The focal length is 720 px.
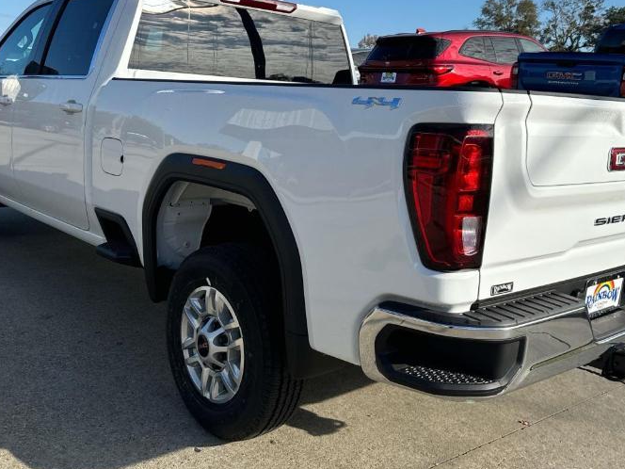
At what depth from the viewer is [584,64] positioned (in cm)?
873

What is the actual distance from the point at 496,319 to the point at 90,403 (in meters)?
2.05

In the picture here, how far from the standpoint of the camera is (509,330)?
227 cm

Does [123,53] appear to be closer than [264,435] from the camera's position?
No

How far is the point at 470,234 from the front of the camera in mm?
2262

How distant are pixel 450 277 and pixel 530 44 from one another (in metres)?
13.5

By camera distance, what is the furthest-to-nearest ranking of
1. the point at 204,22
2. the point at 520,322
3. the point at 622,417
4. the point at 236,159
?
the point at 204,22
the point at 622,417
the point at 236,159
the point at 520,322

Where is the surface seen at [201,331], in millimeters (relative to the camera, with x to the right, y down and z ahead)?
(-486, 422, 3164)

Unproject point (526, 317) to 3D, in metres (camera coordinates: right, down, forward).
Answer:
(0.70, 0.27, 2.35)

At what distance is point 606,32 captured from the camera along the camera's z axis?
11115 millimetres

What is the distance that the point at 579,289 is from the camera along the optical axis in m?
2.72

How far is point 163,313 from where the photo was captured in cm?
473

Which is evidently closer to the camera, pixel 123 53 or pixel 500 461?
pixel 500 461

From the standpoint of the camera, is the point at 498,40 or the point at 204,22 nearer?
the point at 204,22

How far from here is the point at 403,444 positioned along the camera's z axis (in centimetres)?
321

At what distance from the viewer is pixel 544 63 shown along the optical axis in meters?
9.01

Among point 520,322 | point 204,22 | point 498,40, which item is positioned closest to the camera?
point 520,322

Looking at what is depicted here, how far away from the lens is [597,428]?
11.3ft

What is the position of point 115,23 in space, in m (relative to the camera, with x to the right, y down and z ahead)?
(-1.13, -1.22, 4.06)

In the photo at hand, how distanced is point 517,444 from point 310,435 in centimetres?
93

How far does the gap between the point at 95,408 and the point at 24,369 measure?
0.61m

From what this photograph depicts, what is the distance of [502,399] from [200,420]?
156 centimetres

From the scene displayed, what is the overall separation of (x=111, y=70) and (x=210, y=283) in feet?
5.25
